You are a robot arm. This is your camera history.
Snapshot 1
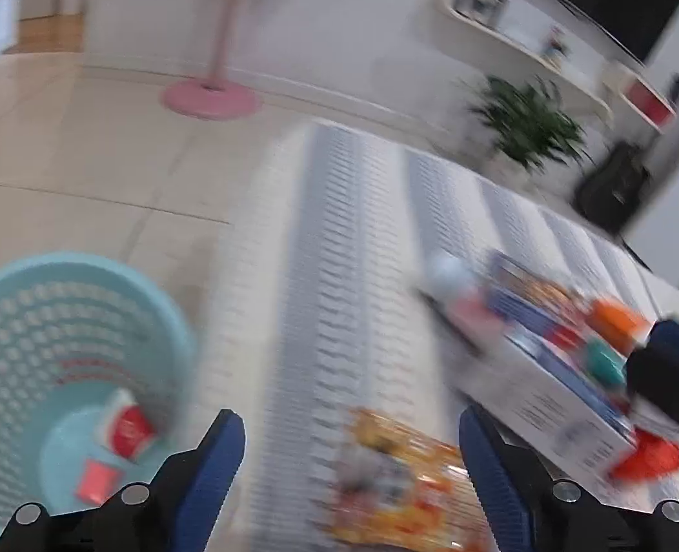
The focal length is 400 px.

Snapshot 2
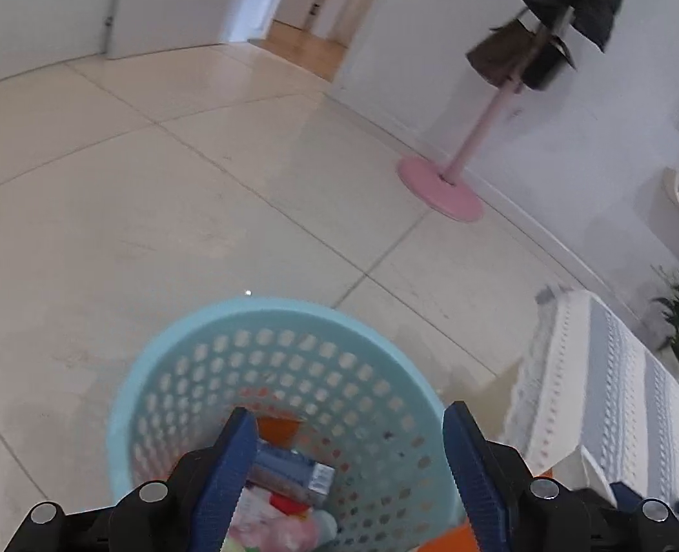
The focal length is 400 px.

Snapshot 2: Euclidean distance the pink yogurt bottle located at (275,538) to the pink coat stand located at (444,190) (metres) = 1.352
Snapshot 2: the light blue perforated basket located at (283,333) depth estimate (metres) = 0.353
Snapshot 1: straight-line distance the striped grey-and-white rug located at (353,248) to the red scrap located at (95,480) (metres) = 0.424
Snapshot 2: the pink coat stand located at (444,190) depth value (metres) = 1.447
